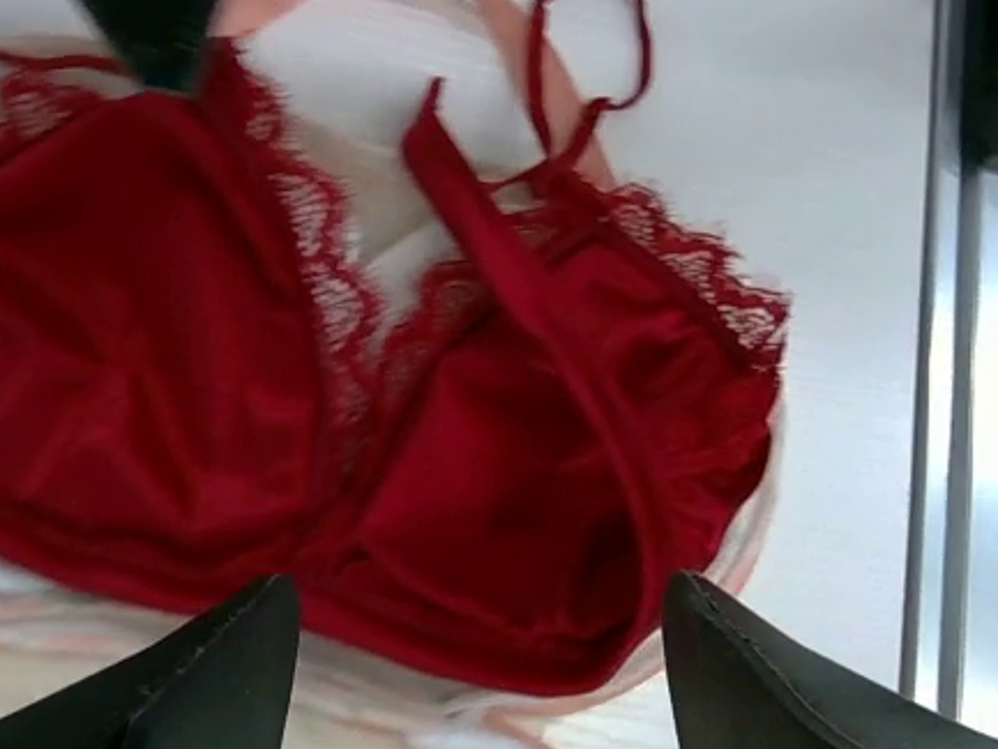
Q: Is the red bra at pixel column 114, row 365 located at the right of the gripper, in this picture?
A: no
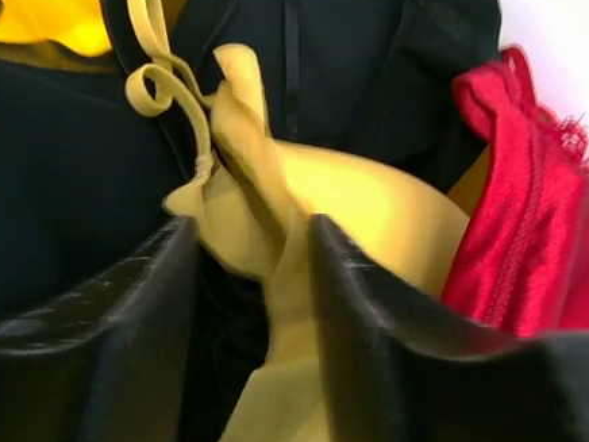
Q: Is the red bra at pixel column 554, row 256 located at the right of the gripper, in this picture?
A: yes
